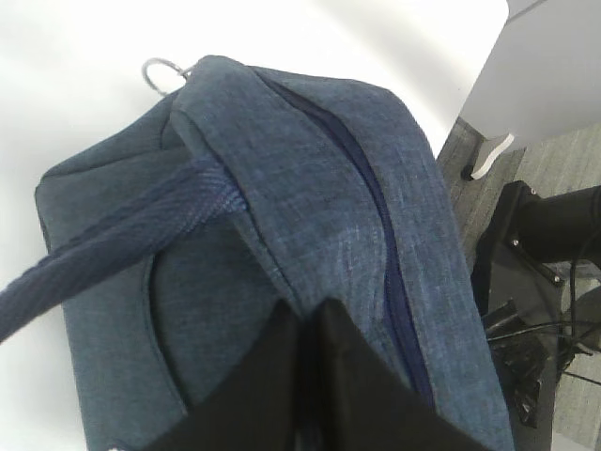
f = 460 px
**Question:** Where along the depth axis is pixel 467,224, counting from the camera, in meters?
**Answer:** 1.603 m

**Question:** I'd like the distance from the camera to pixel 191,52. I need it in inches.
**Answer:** 16.5 in

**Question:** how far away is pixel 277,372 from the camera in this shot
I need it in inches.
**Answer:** 3.3 in

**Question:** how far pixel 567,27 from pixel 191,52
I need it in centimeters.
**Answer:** 111.3 cm

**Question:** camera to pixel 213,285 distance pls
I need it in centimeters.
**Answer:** 12.1 cm

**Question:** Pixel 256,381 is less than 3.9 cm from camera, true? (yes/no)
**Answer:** No

